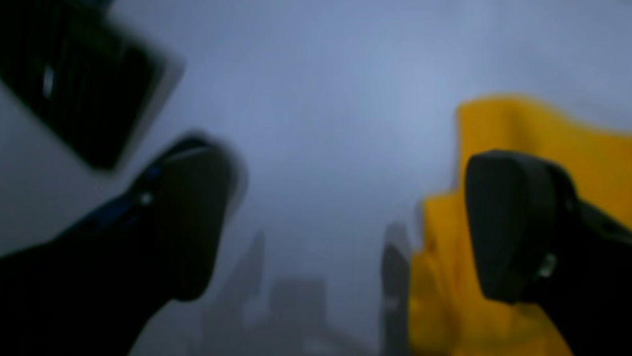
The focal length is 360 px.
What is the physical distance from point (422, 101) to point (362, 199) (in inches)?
3.06

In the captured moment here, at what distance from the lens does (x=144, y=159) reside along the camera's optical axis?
1.126ft

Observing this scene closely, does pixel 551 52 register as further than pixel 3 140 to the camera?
No

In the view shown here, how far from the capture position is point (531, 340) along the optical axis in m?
0.181

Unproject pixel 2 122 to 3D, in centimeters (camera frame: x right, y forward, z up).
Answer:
(-32.2, 40.5, 5.7)

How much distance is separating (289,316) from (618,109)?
25.0cm

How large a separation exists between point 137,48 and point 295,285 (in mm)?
249

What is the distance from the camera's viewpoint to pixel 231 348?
11.54 inches

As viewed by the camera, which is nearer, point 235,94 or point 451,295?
point 451,295

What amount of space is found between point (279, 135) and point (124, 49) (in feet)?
0.564

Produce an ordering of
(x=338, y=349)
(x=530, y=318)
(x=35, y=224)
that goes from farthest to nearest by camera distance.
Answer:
(x=35, y=224) → (x=338, y=349) → (x=530, y=318)

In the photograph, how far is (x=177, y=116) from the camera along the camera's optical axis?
328 millimetres

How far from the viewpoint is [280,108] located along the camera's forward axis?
0.931 feet

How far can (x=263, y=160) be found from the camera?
28.8 cm

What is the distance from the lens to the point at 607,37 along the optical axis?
18.7cm

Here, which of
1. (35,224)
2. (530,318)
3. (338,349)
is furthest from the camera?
(35,224)

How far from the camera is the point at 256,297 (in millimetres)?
284

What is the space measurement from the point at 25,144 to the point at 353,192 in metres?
0.352

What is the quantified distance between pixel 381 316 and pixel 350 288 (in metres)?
0.028

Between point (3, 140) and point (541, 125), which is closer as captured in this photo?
point (541, 125)

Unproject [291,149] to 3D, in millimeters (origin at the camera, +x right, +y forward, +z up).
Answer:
(-18, 277, 21)

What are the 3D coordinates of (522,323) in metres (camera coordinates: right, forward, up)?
(0.112, 0.180, -0.079)

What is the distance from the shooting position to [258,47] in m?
0.296
